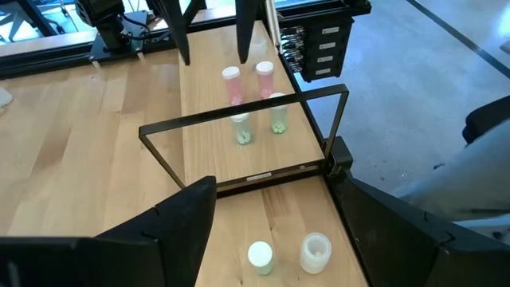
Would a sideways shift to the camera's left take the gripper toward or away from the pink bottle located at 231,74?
Toward
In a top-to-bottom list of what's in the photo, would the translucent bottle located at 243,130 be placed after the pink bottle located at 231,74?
Yes
